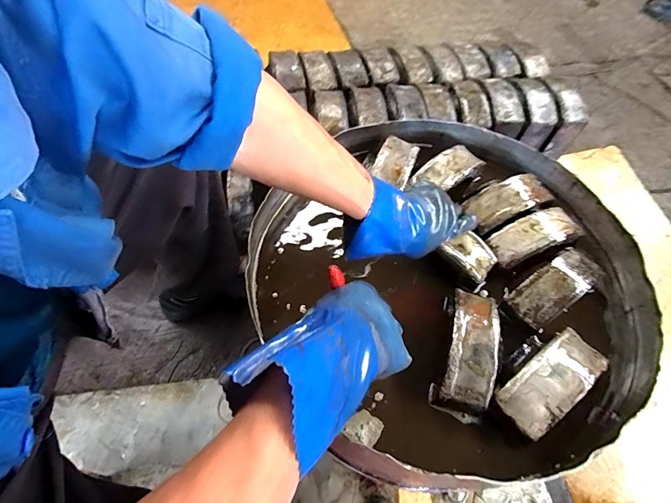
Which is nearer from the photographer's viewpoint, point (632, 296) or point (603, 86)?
point (632, 296)

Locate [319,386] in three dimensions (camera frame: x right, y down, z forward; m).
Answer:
(-0.011, 0.094, 0.261)

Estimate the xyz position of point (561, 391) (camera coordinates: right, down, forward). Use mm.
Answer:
(266, 165, 443)

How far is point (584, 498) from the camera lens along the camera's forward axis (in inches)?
28.98

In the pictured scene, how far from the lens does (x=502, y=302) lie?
54.2cm

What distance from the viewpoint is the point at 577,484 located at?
731 mm

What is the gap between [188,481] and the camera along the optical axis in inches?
8.88

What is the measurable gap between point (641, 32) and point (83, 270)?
91.10 inches

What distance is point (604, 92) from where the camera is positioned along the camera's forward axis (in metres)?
1.428

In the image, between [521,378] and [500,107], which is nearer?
[521,378]

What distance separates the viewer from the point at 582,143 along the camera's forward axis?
1282 mm

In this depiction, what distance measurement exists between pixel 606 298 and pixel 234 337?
2.312 ft

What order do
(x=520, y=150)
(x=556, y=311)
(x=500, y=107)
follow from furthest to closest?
(x=500, y=107), (x=520, y=150), (x=556, y=311)

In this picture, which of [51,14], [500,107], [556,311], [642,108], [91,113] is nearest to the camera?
[51,14]

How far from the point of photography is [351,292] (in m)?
0.355

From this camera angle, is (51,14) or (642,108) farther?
(642,108)

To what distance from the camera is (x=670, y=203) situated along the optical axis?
1162mm

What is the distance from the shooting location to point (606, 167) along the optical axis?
119.3 centimetres

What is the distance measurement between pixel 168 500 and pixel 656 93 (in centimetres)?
195.6

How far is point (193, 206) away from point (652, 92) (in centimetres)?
177.1

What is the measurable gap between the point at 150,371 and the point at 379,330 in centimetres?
66.1

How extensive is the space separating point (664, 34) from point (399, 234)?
1.999 metres

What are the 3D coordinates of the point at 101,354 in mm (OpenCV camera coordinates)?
(-513, 227, 826)
